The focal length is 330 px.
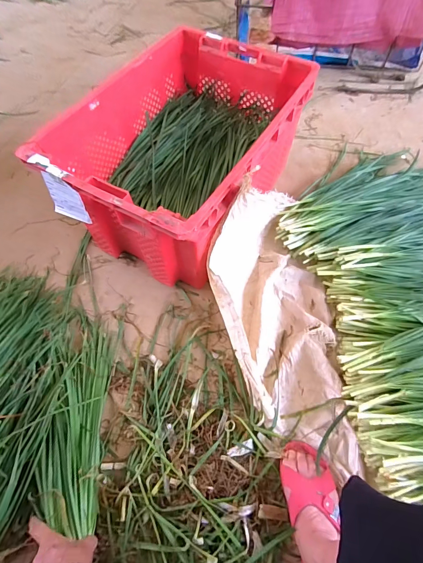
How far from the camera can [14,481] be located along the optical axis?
60.7 cm

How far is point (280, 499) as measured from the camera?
0.632m

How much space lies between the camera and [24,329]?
0.764m

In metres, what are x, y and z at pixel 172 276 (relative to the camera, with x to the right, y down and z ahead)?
(-0.098, -0.012, 0.837)

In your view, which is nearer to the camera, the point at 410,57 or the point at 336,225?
the point at 336,225

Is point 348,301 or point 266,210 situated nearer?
point 348,301

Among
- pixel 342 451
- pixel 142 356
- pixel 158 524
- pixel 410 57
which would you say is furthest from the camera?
pixel 410 57

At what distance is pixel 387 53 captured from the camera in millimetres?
1395

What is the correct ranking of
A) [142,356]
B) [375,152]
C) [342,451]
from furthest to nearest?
[375,152]
[142,356]
[342,451]

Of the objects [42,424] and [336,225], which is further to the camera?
[336,225]

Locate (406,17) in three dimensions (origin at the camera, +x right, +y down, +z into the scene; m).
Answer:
(0.705, -0.954, 1.186)

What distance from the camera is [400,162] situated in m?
1.098

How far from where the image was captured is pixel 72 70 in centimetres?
146.6

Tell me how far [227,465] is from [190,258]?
42.5cm

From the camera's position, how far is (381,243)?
81.6 cm

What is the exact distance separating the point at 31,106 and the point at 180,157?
81.3cm

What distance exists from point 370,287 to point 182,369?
487 millimetres

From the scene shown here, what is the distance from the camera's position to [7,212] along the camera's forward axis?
40.60 inches

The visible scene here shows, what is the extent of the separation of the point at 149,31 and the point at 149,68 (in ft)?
3.212

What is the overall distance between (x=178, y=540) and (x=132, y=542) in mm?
87

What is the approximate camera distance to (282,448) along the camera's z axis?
2.193ft

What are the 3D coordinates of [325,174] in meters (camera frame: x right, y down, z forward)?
(0.374, -0.352, 1.081)

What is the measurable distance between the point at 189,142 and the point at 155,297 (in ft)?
1.439
